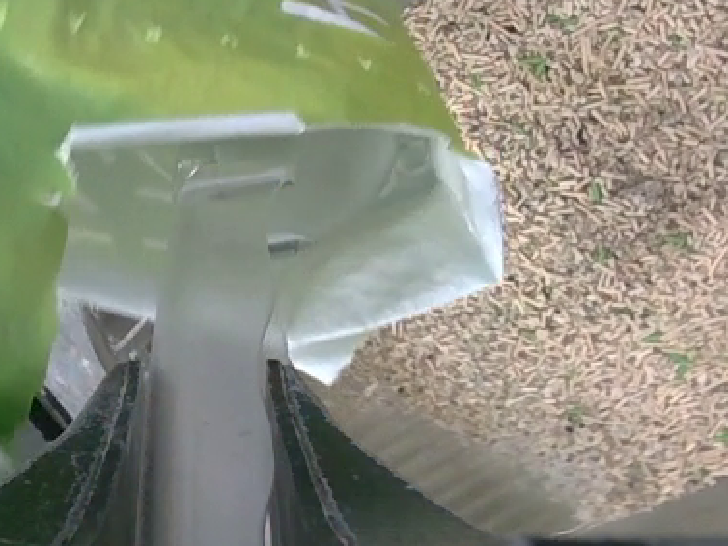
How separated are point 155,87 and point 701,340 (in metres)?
0.264

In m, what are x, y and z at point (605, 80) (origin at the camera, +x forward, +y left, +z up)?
(0.324, -0.086, 0.071)

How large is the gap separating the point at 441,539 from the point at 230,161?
9.7 cm

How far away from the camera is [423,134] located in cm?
16.1

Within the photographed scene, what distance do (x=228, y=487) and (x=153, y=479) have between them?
11mm

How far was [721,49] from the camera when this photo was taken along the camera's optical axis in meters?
0.315

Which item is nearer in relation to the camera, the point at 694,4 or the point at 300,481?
the point at 300,481

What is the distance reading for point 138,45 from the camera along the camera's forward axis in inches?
5.80

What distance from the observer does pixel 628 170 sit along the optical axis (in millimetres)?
325

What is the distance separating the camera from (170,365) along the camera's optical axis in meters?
0.127

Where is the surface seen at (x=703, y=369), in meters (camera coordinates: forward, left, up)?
(0.346, -0.128, -0.037)

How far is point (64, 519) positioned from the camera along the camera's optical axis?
0.078m

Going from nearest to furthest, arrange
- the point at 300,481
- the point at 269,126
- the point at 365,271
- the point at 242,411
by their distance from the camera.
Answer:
1. the point at 300,481
2. the point at 242,411
3. the point at 269,126
4. the point at 365,271

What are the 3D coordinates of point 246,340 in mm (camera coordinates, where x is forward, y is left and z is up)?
(133, 19, -11)

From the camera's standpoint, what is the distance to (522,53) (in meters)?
0.330

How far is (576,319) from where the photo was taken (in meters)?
0.351

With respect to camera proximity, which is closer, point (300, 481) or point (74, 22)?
point (300, 481)

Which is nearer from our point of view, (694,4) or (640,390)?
(694,4)

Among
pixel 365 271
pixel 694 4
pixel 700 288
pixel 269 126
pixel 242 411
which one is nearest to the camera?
pixel 242 411

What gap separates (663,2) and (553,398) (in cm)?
15.7

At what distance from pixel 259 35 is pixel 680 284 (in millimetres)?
232

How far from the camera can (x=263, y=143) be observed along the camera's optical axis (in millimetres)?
155

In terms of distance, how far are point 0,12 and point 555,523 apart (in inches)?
12.53
